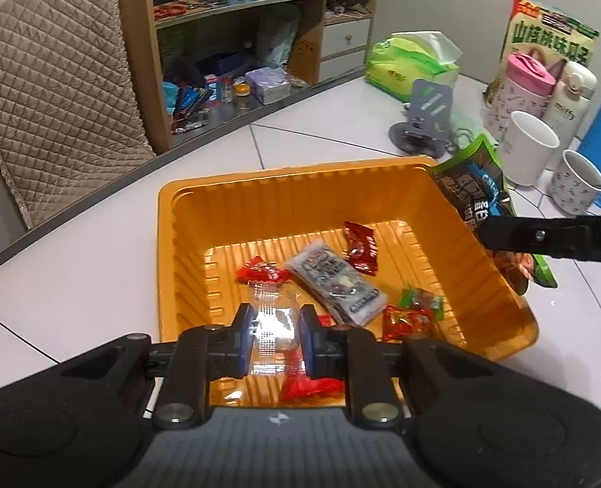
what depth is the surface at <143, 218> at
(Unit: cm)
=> About 34.7 cm from the camera.
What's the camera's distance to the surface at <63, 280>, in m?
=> I'd say 0.289 m.
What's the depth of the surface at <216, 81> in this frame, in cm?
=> Maybe 97.8 cm.
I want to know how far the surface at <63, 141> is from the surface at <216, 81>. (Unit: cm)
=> I'd say 49.6 cm.
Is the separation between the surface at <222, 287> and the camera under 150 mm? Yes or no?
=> No
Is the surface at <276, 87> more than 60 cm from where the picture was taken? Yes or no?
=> Yes
